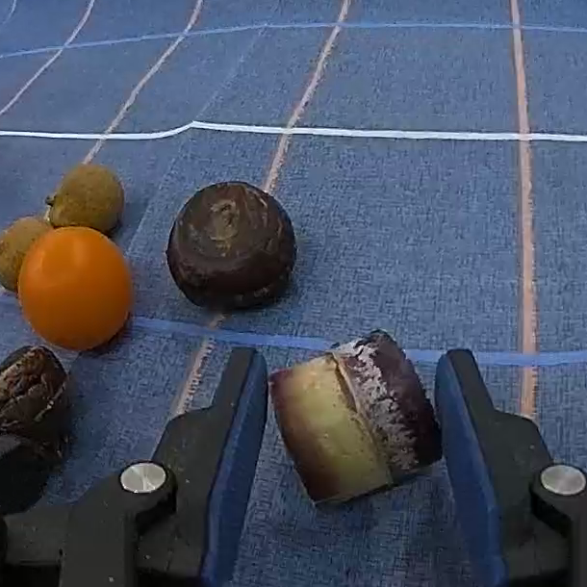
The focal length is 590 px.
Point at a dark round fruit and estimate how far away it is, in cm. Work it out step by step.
Location: (230, 242)
Endpoints: (167, 245), (294, 245)
Size in the image = 294 − 167 = 127 px
Actual size ≈ 3.7 cm
Depth = focal length × actual size ÷ size in the image = 590 × 3.7 ÷ 127 = 17.2 cm
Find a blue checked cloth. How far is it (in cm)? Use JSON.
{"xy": [567, 126], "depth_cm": 21.0}
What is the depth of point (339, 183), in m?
0.203
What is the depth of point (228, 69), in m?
0.270
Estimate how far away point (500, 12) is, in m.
0.280
